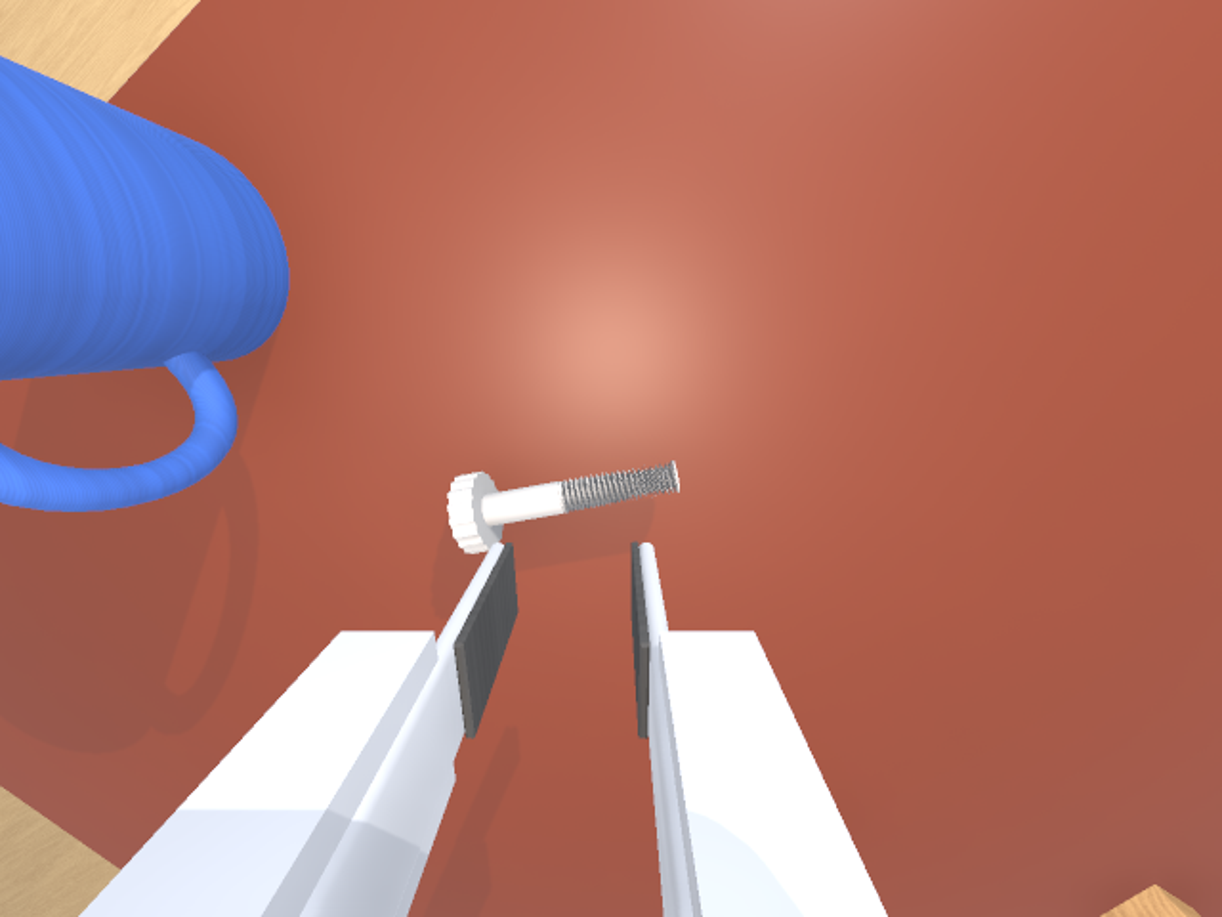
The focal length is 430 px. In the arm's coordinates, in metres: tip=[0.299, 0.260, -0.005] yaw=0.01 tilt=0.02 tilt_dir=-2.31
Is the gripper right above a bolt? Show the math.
Bolt: at (539, 501)
Spot straight below the gripper: (588, 496)
Gap right in the picture ≈ -0.017 m
Gap up in the picture ≈ -0.002 m
Picture right, in the arm's axes = (cos(yaw), sin(yaw)) = (cos(0.01), sin(0.01)) = (1.000, 0.010)
Picture up, in the arm's axes = (-sin(yaw), cos(yaw)) = (-0.010, 1.000)
Move = gap right × picture right + gap up × picture up = -0.017 × (1.000, 0.010) + (-0.002) × (-0.010, 1.000) = (-0.017, -0.002) m
Target = tip + move = (0.299, 0.260) + (-0.017, -0.002) = (0.282, 0.258) m
Length of the move = √((-0.017)² + (-0.002)²) = 0.017 m
Lined up (within 0.02 m)? 0.017 < 0.02, so yes
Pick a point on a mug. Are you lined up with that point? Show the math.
Mug: at (125, 276)
Spot straight below the gripper: (588, 496)
Gap right in the picture ≈ -0.104 m
Gap up in the picture ≈ 0.068 m
Picture right, in the arm's axes = (cos(yaw), sin(yaw)) = (cos(0.01), sin(0.01)) = (1.000, 0.010)
Picture up, in the arm's axes = (-sin(yaw), cos(yaw)) = (-0.010, 1.000)
Move = gap right × picture right + gap up × picture up = -0.104 × (1.000, 0.010) + 0.068 × (-0.010, 1.000) = (-0.105, 0.067) m
Target = tip + move = (0.299, 0.260) + (-0.105, 0.067) = (0.194, 0.327) m
Length of the move = √((-0.105)² + 0.067²) = 0.125 m
Lined up (within 0.02 m)? 0.125 ≥ 0.02, so no
